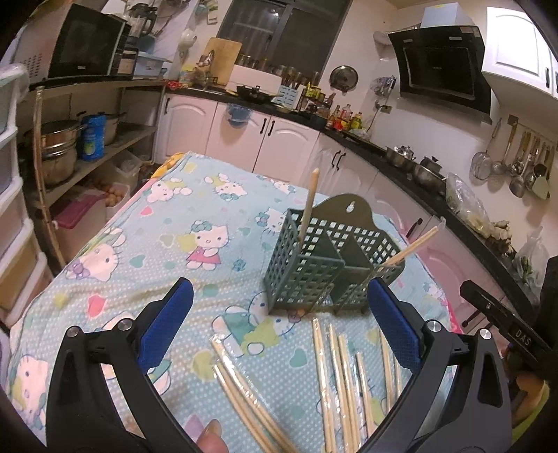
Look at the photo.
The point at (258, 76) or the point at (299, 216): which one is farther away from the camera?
the point at (258, 76)
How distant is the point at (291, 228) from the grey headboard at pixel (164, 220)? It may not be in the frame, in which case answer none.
none
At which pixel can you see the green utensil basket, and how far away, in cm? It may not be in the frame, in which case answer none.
(328, 265), 23.8 cm
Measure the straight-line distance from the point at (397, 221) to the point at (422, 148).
around 86.1 cm
